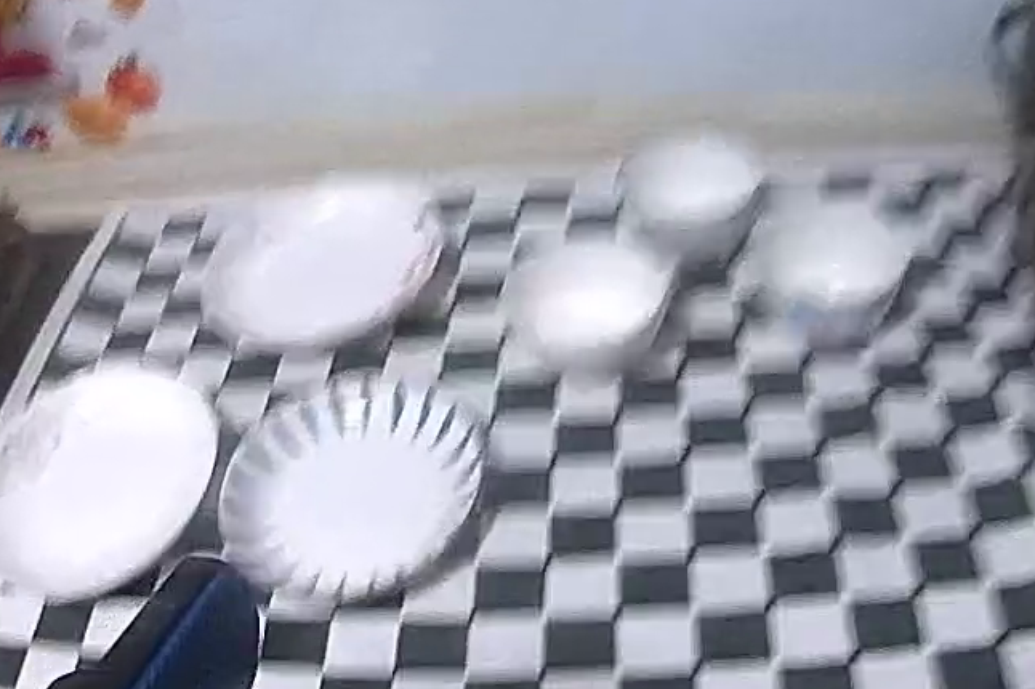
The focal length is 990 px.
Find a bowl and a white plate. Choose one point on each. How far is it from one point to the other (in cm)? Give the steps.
Bowl: at (590, 303), depth ≈ 70.1 cm
White plate: at (92, 484), depth ≈ 62.3 cm
Offset in the image plane ≈ 38.7 cm
Depth offset = 70.1 − 62.3 = 7.8 cm
Distance = √(offset in the image plane² + depth offset²) = √(38.7² + 7.8²) = 39.5 cm
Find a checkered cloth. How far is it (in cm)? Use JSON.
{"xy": [741, 659], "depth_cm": 53.1}
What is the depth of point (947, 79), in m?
0.839
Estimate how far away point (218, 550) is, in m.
0.590
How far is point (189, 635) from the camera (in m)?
0.101
